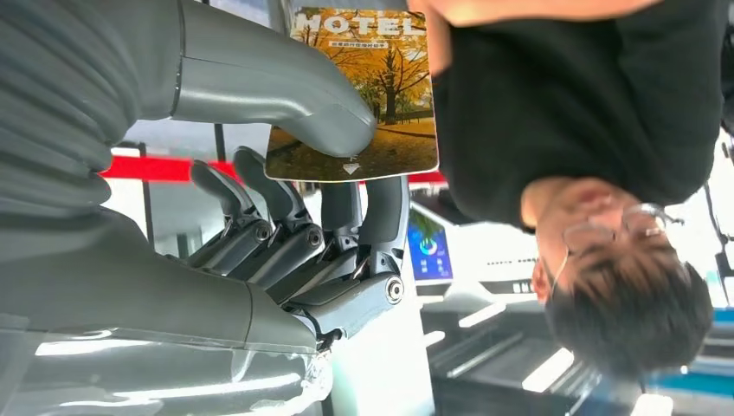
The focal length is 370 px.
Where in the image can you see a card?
(363, 87)

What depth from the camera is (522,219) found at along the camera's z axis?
1.891 feet

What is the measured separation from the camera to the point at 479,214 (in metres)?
0.647

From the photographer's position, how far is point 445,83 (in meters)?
0.672

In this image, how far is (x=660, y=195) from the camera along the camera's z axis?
471 mm

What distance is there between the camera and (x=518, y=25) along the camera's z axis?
55.7cm
